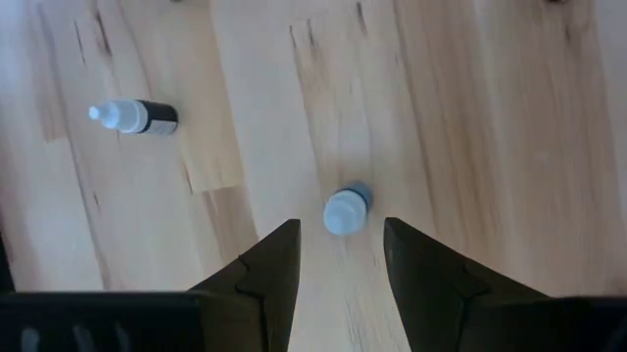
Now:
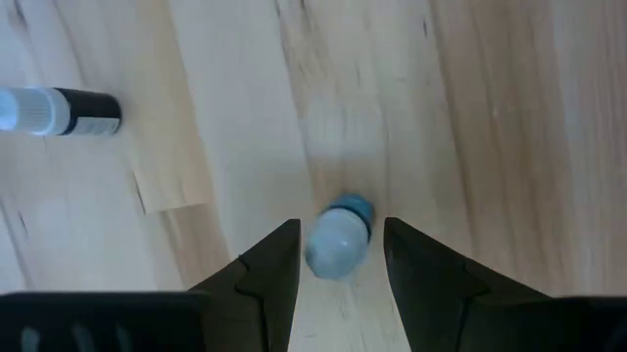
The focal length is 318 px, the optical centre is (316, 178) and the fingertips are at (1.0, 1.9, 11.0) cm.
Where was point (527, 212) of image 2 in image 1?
[471, 191]
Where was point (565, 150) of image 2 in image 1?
[495, 144]
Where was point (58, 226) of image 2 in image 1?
[123, 204]
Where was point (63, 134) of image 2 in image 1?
[140, 132]
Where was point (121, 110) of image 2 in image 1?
[178, 115]
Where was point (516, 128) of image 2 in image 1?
[461, 128]
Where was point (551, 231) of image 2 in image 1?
[488, 204]
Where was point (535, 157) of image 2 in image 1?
[474, 150]
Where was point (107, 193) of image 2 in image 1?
[163, 178]
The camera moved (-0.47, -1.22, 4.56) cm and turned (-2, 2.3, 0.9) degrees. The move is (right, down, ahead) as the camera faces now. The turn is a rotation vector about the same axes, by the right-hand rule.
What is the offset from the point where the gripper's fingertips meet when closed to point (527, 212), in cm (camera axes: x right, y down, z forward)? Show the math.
Same point in image 1: (471, 191)
Lens distortion: small
With the camera's turn undone = (471, 191) rotated by (2, -2.3, -0.9) degrees = (455, 177)
Shift in x = 455 - 527 = -72 px
Pixels from centre = 455 - 316 = 139 px
Depth = (focal length * move right - pixels from centre * move ahead) / shift = (318 * (-0.47) - 139 * 4.56) / (-72) = (-149.46 - 633.84) / (-72) = -783.3 / (-72) = 10.9 cm
Right of the camera = (x - centre x) * depth / focal length = (527 - 316) * 10.9 / 318 = 7.2 cm
Down from the camera = (y - centre y) * depth / focal length = (212 - 178) * 10.9 / 318 = 1.2 cm
Offset = (right, down, depth) - fingertips = (7.2, 1.2, 10.9) - (1.0, 1.9, 11.0) = (6.2, -0.7, -0.1) cm
Would the fingertips close on that exact spot? no
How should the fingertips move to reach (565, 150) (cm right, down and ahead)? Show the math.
Same point in image 1: (495, 144)
Lens distortion: small
With the camera's turn undone = (495, 144) rotated by (2, -2.3, -0.9) degrees = (479, 131)
Shift in x = 479 - 565 = -86 px
Pixels from centre = 479 - 316 = 163 px
Depth = (focal length * move right - pixels from centre * move ahead) / shift = (318 * (-0.47) - 163 * 4.56) / (-86) = (-149.46 - 743.28) / (-86) = -892.74 / (-86) = 10.4 cm
Right of the camera: about 8.3 cm
Down from the camera: about -1.0 cm
Offset = (right, down, depth) - fingertips = (8.3, -1.0, 10.4) - (1.0, 1.9, 11.0) = (7.3, -2.9, -0.6) cm
Would the fingertips close on that exact spot? no
